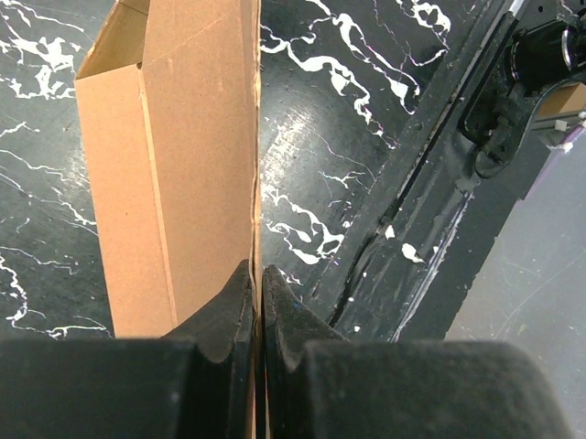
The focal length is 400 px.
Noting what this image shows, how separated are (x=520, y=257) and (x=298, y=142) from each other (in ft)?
0.932

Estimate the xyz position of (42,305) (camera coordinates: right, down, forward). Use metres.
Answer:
(-0.189, 0.065, 0.283)

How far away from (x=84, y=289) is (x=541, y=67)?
0.446 metres

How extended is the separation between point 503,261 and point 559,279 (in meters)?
0.090

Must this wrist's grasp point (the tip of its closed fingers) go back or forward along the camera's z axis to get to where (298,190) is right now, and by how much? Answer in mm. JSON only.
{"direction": "forward", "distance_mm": 200}

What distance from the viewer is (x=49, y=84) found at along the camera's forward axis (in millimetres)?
274

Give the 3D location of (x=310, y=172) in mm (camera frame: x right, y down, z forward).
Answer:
(15, -41, 351)

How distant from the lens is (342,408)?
0.099 feet

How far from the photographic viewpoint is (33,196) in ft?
0.903

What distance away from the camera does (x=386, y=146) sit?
1.236ft

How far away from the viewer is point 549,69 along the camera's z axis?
0.376 m

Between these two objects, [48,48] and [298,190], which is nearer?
[48,48]

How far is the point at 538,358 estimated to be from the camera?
46.7 cm

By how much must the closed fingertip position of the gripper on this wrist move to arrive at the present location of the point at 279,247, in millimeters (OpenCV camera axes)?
(1, 5, 198)

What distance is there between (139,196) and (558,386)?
525mm

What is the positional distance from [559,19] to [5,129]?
0.471m

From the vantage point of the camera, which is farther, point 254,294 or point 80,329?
point 80,329

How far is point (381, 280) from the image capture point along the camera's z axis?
390 mm

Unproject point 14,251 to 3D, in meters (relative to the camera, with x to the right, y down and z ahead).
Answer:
(-0.204, 0.023, 0.274)

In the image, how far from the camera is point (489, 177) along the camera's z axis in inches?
16.27

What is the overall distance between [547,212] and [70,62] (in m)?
0.488

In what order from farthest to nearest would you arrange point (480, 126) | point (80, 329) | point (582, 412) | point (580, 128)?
point (582, 412) → point (580, 128) → point (480, 126) → point (80, 329)

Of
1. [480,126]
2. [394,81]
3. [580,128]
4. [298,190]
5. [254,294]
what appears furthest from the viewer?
[580,128]

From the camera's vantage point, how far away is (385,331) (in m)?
0.394

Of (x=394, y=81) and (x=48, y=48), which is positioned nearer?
(x=48, y=48)

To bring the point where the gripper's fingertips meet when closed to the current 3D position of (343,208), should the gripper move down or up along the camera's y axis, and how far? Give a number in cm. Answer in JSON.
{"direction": "up", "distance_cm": 3.0}

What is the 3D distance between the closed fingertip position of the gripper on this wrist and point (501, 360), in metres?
0.119
